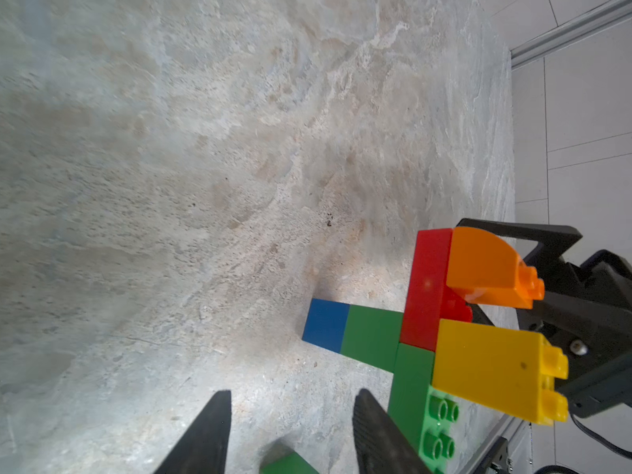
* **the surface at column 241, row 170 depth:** 6.6 inches
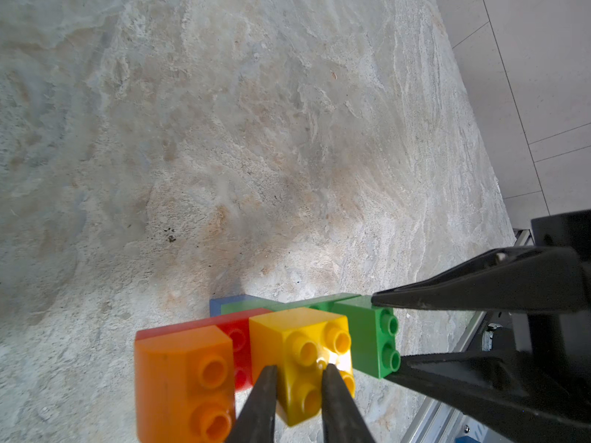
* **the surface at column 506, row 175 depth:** 21.5 inches
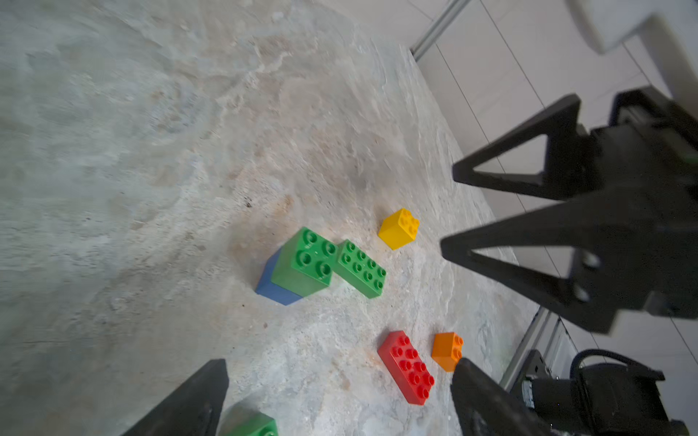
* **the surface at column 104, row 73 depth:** 8.0 inches
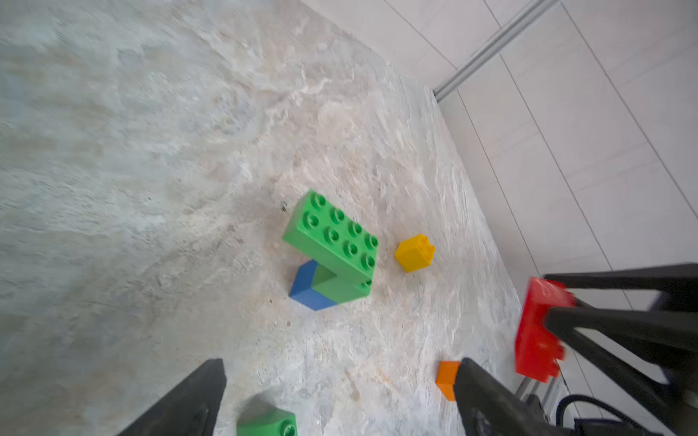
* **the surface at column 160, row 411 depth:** 2.6 inches
